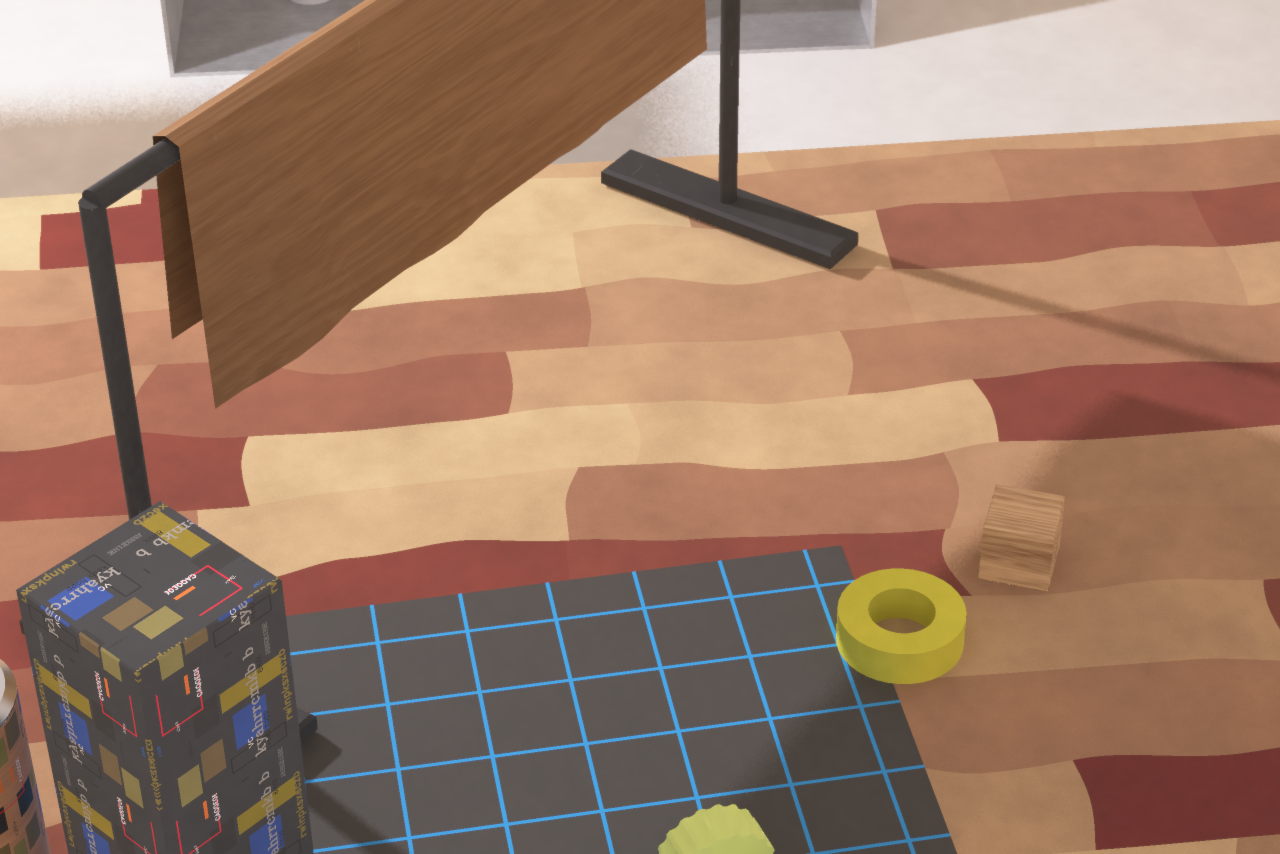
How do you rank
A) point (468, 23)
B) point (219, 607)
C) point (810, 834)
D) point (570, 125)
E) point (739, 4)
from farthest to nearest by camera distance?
point (739, 4), point (570, 125), point (468, 23), point (810, 834), point (219, 607)

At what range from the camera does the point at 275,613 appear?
101.8 centimetres

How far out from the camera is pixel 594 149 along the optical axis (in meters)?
3.000

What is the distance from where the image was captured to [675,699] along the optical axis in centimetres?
126.4

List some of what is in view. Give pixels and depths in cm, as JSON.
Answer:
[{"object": "block", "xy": [1021, 537], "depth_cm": 130.5}]

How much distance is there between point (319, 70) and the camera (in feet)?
3.915

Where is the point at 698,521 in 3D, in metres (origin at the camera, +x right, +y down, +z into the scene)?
(0.030, 0.048, 1.366)

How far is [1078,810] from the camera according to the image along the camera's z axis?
1206 mm

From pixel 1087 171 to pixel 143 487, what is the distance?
0.670 meters

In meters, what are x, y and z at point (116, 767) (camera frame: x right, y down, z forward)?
(-0.198, 0.129, 1.023)

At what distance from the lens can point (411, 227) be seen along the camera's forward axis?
129.2 cm

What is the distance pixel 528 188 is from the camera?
1610 mm

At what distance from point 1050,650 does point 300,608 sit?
0.362 meters

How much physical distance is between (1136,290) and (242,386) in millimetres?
550

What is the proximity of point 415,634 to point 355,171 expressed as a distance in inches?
8.90

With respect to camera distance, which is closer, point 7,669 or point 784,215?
point 7,669

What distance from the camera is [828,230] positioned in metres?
1.551

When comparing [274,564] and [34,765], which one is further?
[274,564]
